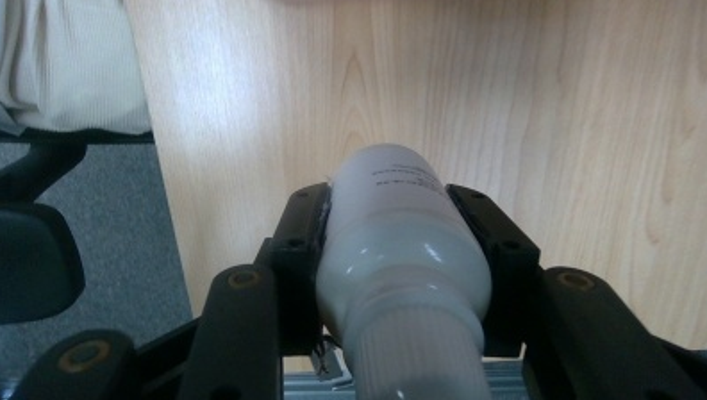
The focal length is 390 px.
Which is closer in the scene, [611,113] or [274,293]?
[274,293]

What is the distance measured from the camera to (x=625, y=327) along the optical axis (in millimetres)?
58

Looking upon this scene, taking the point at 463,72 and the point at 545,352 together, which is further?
the point at 463,72

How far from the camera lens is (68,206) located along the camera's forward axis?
35.30 inches

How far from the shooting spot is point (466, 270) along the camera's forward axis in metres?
0.068

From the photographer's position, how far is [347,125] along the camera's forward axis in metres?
0.247

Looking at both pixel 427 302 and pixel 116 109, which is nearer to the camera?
pixel 427 302

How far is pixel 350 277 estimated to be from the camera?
0.220 ft

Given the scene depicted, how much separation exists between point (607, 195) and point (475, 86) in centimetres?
13.1

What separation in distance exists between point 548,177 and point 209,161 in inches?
9.04

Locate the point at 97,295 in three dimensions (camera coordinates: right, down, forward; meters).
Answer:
(-0.670, 0.250, 0.998)

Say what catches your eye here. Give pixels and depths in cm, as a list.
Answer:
- white bottle (399,254): 6.6 cm

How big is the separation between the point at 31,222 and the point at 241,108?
0.159 metres

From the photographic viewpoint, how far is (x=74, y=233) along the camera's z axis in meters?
0.925

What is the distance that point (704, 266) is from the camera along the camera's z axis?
309 millimetres

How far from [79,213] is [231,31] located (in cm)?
90.8

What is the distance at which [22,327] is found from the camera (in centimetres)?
101.9

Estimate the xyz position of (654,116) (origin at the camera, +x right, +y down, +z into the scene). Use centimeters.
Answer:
(19.9, -5.5, 25.8)
